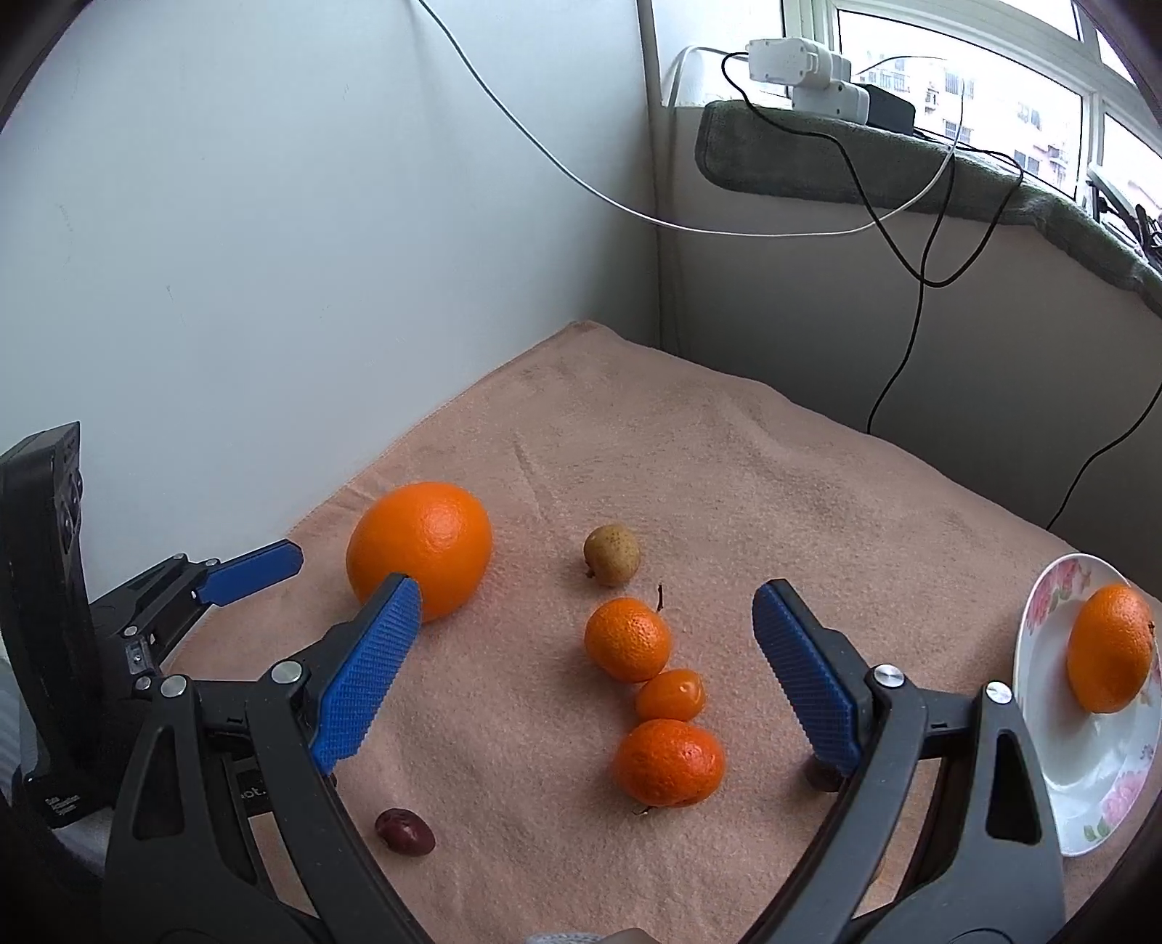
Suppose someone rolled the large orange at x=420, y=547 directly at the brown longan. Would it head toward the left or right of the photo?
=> Right.
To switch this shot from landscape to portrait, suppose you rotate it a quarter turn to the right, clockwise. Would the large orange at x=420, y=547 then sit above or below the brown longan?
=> Above.
